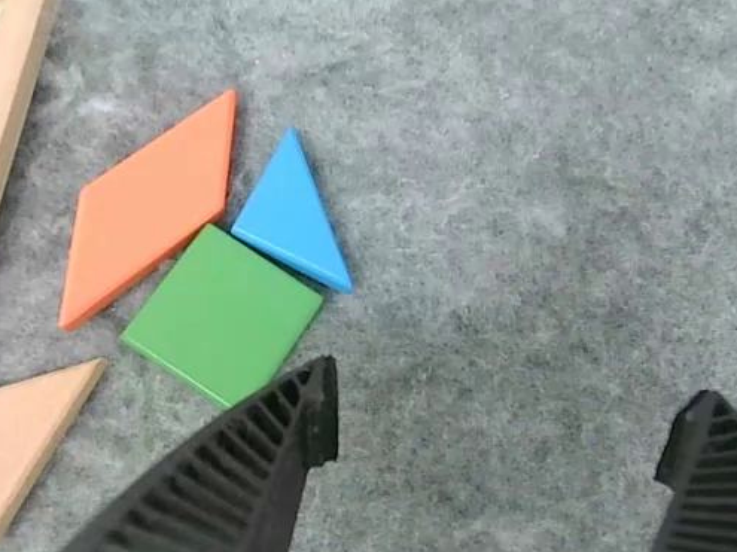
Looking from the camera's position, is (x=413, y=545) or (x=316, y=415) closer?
(x=316, y=415)

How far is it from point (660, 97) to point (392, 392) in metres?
0.124

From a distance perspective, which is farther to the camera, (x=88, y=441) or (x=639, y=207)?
(x=639, y=207)

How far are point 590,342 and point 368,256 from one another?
0.066 meters

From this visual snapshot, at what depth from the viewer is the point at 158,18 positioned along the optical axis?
0.192 meters

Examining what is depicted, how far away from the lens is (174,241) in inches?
6.67

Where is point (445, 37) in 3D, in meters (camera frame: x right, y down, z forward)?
(0.023, -0.072, 0.201)

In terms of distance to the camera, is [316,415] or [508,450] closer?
[316,415]

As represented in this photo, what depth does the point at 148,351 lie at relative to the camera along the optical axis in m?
0.163

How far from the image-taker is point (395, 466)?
0.171 meters

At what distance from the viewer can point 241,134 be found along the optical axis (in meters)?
0.187

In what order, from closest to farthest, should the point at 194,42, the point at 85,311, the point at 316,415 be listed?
the point at 316,415 < the point at 85,311 < the point at 194,42

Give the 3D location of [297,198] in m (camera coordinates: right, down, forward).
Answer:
(-0.019, -0.020, 0.177)

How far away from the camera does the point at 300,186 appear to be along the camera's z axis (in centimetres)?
17.8

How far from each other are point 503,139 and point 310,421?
0.378 feet

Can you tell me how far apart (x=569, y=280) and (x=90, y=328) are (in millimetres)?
128

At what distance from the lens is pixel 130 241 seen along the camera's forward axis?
0.551ft

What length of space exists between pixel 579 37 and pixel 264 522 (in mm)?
178

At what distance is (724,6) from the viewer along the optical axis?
0.218 m

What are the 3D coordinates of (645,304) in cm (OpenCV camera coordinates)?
(7.9, 0.8, 19.0)

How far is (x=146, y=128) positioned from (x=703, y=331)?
165 mm

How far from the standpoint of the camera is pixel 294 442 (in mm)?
107

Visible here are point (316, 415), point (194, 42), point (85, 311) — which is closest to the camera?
point (316, 415)
